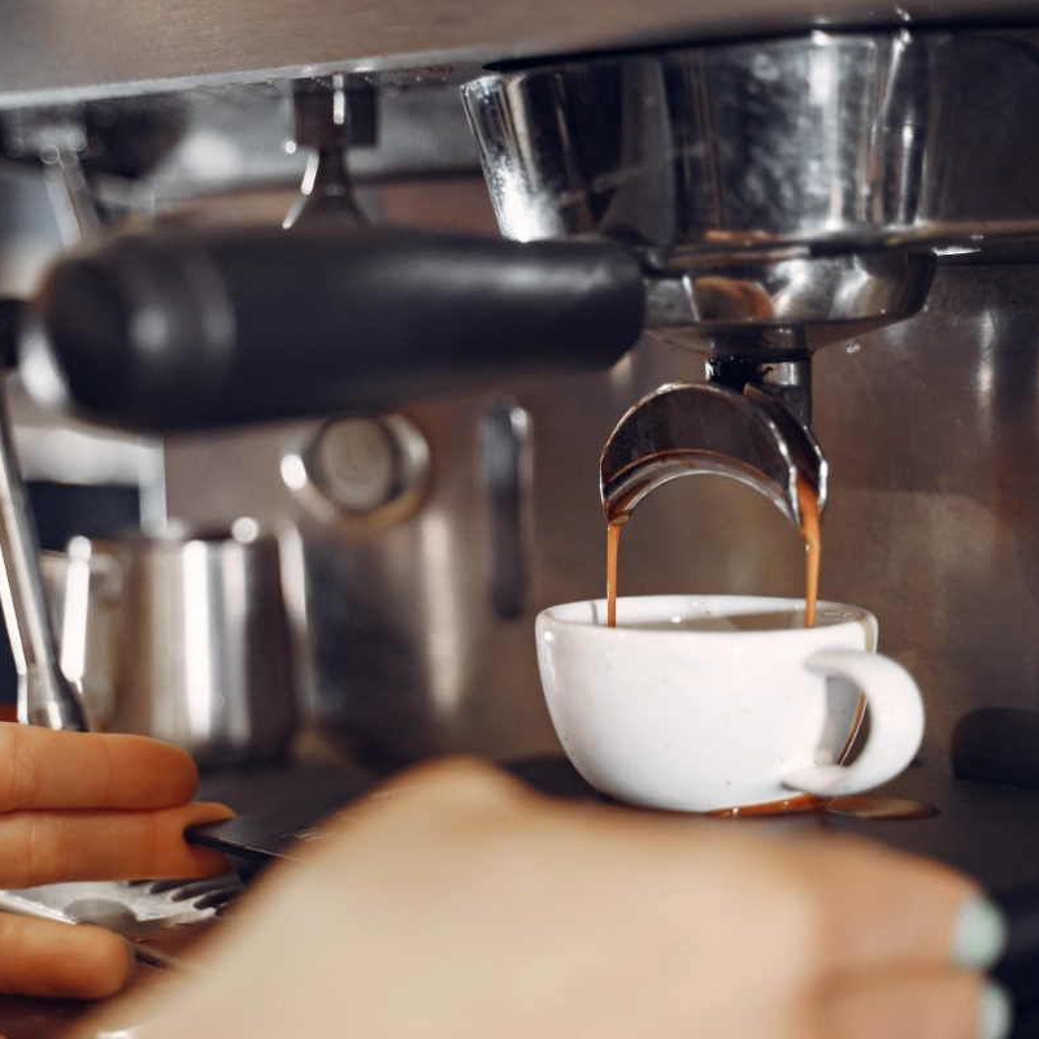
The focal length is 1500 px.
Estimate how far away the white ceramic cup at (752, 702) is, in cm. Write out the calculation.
Opposite edges: (549, 712), (919, 690)
Actual size ≈ 10.0 cm
Size in pixels = sqrt((919 - 549)^2 + (712 - 690)^2) = 371 px
Distance from the camera = focal length * actual size / size in pixels = 1500 * 10.0 / 371 = 40.4 cm
